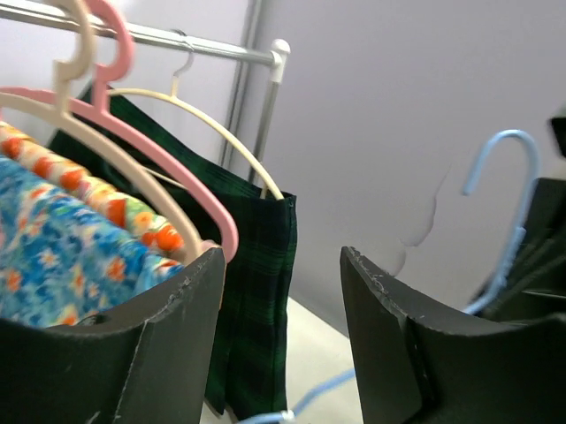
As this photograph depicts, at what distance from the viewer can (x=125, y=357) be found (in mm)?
60

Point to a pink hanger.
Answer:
(168, 170)

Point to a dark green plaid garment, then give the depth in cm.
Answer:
(256, 291), 48.1 cm

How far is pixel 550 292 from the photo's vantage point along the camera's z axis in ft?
0.708

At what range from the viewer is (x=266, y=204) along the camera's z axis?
16.72 inches

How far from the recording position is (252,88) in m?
0.918

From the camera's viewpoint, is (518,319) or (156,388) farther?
(518,319)

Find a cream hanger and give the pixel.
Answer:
(225,131)

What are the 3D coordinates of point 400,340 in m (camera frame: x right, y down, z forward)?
(0.025, 0.028, 0.076)

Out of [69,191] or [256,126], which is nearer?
[69,191]

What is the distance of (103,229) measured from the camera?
378 mm

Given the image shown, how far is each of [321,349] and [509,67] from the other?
26.37 inches

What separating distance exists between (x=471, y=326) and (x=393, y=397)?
2.8 centimetres

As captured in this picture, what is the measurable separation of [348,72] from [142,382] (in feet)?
2.626

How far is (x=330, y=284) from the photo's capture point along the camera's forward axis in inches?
36.23

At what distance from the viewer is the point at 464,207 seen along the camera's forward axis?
2.298ft

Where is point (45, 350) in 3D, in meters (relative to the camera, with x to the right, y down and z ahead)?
(-0.031, 0.018, 0.045)

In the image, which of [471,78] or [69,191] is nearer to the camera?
[69,191]

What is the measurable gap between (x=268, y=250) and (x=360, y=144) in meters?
0.440

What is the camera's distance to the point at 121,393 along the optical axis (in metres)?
0.064
